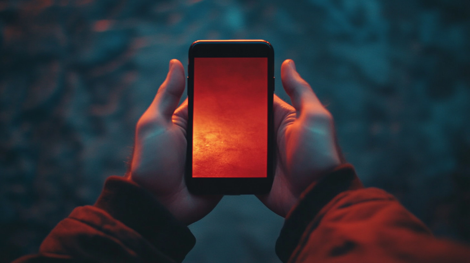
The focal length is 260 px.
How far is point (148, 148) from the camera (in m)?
0.215
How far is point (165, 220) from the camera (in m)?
0.191
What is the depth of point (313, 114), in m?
0.208
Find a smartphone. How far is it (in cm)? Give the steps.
Pixel: (229, 117)
Opposite edges: (228, 193), (232, 40)
Span in the image = sqrt((232 - 228)**2 + (193 - 40)**2) = 153 px
True span ~ 13.6 cm
Depth = focal length * true span / span in the image = 260 * 13.6 / 153 = 23.1 cm
